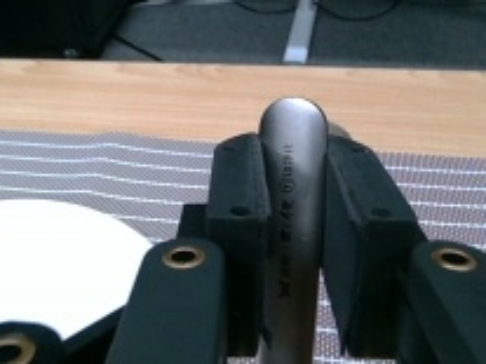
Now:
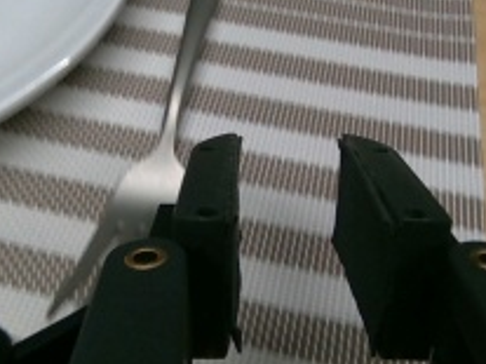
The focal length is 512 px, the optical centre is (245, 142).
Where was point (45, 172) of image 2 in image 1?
out of view
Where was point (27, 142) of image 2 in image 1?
out of view
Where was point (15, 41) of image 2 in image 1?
out of view
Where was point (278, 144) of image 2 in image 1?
out of view
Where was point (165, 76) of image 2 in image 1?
out of view
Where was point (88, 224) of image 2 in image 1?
out of view
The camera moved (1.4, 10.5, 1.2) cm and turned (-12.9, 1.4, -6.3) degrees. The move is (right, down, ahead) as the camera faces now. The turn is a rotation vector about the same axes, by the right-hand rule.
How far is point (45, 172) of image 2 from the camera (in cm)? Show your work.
In image 1: out of view, so can't triangulate
Depth by eye ≈ 15.2 cm
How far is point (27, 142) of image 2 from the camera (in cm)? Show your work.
In image 1: out of view, so can't triangulate
Depth by eye ≈ 15.8 cm
